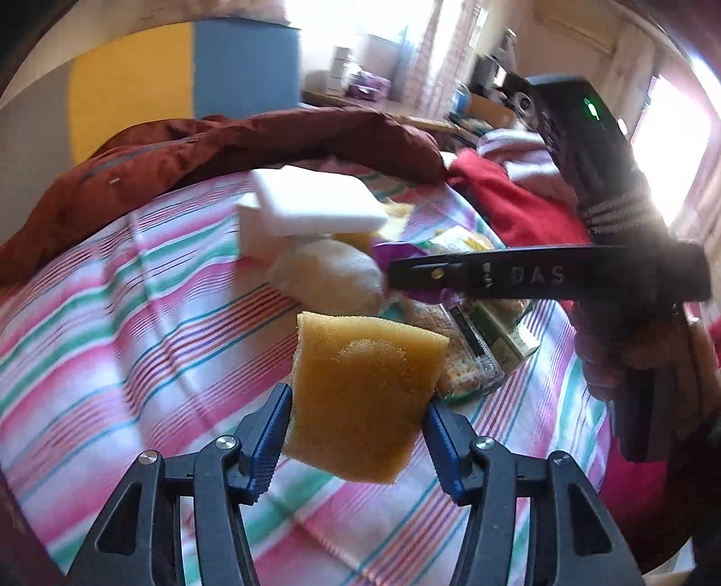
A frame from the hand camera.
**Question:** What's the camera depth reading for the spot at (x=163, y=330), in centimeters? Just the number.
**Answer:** 15.8

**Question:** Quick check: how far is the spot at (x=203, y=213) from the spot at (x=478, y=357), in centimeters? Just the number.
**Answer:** 29.1

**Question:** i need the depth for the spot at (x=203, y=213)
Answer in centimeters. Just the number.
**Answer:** 24.9

